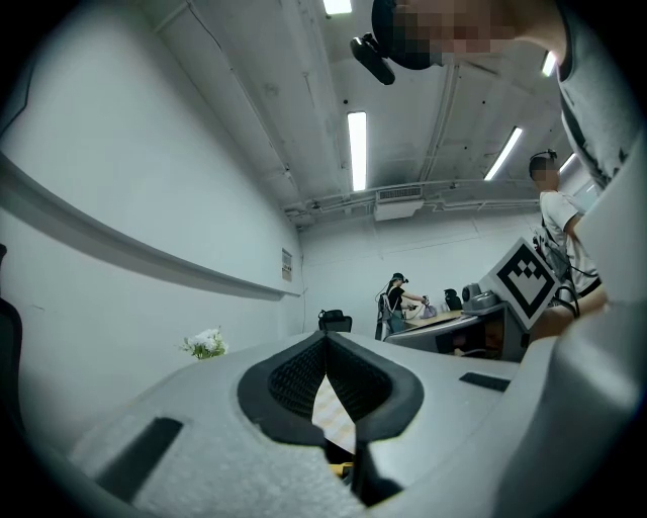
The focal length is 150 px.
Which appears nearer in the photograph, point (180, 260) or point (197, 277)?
point (180, 260)

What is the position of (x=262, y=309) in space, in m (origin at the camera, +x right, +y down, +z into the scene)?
(-0.829, 0.728, 1.952)

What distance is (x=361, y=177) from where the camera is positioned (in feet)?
6.48

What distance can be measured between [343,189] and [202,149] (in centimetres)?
225.8

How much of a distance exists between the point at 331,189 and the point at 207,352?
296.8cm

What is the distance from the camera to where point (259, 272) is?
1.80m

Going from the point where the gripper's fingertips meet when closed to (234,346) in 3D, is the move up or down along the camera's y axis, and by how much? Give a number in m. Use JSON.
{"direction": "down", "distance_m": 0.878}

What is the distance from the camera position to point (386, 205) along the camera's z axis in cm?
269.0

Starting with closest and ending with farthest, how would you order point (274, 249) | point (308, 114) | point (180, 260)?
point (180, 260) < point (308, 114) < point (274, 249)

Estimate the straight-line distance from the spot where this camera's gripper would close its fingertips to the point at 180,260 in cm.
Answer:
128.1

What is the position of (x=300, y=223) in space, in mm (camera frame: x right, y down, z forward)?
(-495, -758, 3387)

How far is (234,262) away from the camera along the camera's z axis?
1395 mm

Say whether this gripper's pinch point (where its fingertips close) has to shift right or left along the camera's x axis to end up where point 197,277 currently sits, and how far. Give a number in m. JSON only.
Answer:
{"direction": "left", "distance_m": 1.081}

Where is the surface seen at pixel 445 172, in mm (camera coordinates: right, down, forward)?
(2651, -1813, 2506)

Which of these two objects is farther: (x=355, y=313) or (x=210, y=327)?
(x=355, y=313)

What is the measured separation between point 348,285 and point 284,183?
225.9 cm

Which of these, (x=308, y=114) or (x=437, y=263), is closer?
(x=308, y=114)

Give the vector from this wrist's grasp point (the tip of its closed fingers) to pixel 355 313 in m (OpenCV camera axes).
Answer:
(0.638, 1.067, 2.741)

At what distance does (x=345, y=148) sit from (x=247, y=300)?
8.188 feet

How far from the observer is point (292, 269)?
9.456 feet

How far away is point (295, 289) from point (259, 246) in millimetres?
1257

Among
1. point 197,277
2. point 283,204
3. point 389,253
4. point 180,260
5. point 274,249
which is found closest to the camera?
point 180,260

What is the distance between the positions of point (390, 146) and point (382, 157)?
240 mm

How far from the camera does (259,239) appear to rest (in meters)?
1.91

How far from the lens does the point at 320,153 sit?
81.07 inches

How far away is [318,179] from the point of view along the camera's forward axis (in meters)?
2.55

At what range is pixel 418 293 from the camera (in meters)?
2.72
